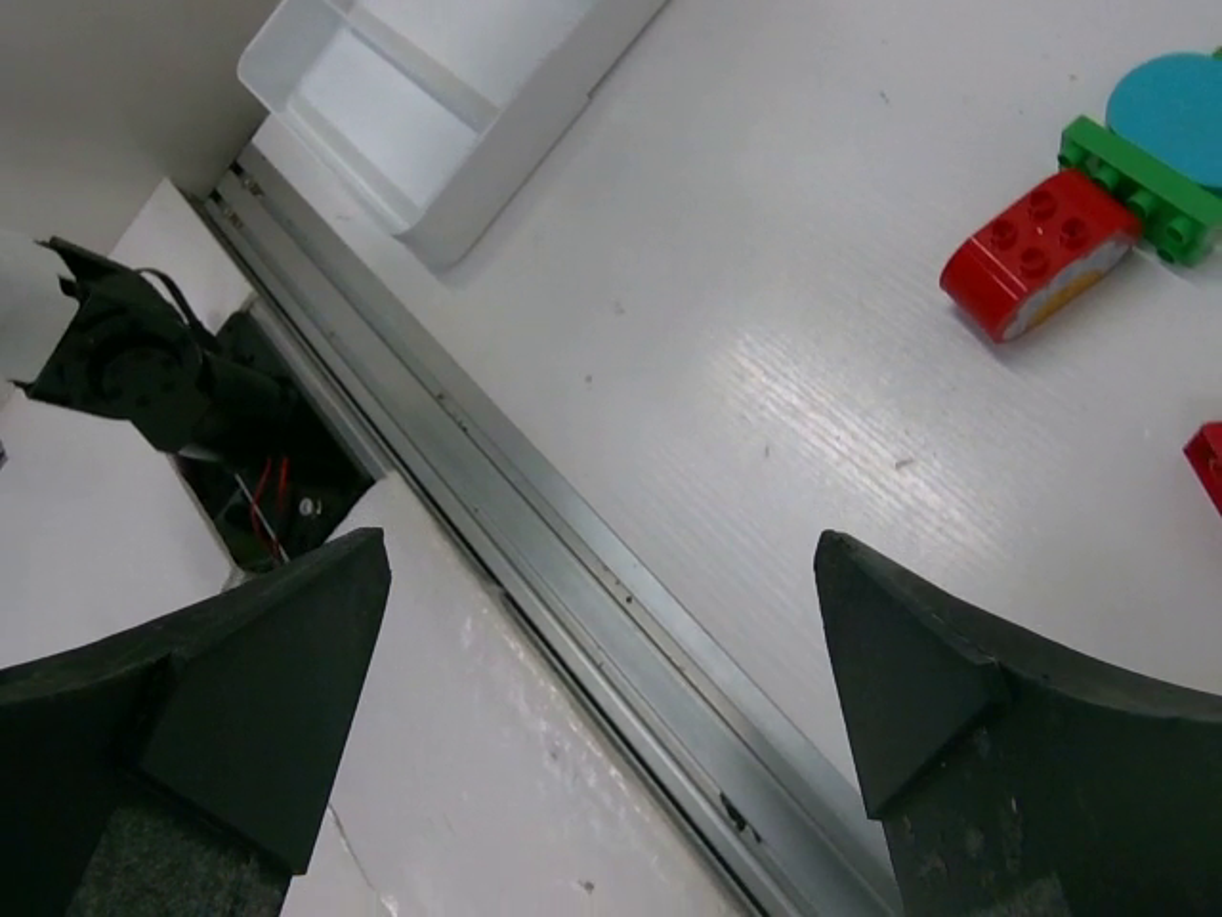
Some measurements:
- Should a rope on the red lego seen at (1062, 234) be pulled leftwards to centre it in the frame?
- Yes.
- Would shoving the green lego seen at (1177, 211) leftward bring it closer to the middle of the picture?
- Yes.
